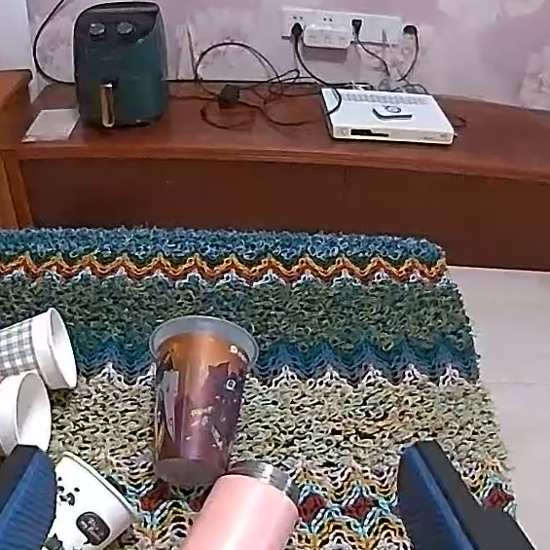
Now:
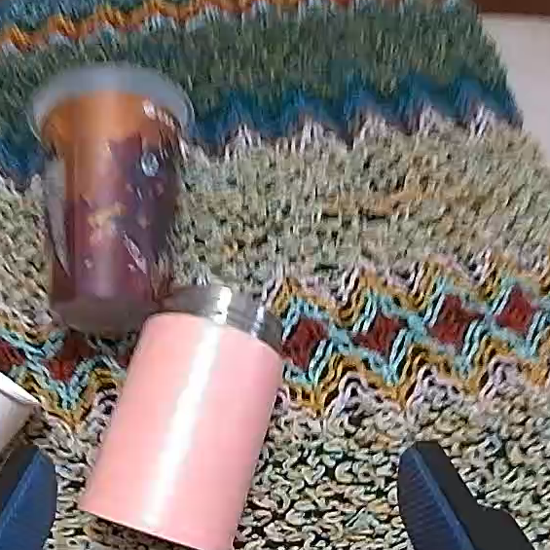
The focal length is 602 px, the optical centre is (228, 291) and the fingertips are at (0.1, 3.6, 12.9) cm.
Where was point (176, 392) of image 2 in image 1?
[233, 520]
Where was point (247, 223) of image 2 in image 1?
[282, 430]
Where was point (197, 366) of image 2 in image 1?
[247, 507]
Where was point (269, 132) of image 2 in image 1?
[303, 373]
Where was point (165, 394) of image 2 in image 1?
[226, 520]
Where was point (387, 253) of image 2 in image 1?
[371, 459]
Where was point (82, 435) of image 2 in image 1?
[158, 546]
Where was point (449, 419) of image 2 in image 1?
out of view
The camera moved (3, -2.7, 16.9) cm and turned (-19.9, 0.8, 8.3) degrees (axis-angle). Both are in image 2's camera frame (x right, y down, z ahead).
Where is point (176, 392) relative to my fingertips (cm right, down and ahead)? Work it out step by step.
Same point in image 1: (233, 520)
Lens distortion: too large to triangulate
Depth ≈ 23.9 cm
Right of the camera = (x - centre x) · depth / focal length = (176 - 228) · 23.9 / 602 = -2.1 cm
Down from the camera = (y - centre y) · depth / focal length = (392 - 291) · 23.9 / 602 = 4.0 cm
Offset = (right, down, depth) - fingertips = (-2.1, 4.0, 23.9) - (0.1, 3.6, 12.9) = (-2.2, 0.4, 11.0) cm
Between the fingers? no
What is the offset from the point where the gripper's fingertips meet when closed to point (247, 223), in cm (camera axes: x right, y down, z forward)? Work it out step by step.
Same point in image 1: (282, 430)
Lens distortion: small
Without the rotation = (282, 430) rotated by (19.9, -0.8, -8.3) degrees = (277, 210)
Shift in x = 277 - 247 = 30 px
Pixels from centre = 277 - 228 = 49 px
Depth = (focal length · move right - pixels from centre · move ahead) / shift = (602 · 3 - 49 · 16.9) / 30 = (1806 - 828.1) / 30 = 977.9 / 30 = 32.6 cm
Right of the camera = (x - centre x) · depth / focal length = (247 - 228) · 32.6 / 602 = 1.0 cm
Down from the camera = (y - centre y) · depth / focal length = (223 - 291) · 32.6 / 602 = -3.7 cm
Offset = (right, down, depth) - fingertips = (1.0, -3.7, 32.6) - (0.1, 3.6, 12.9) = (0.9, -7.3, 19.7) cm
Between the fingers? no
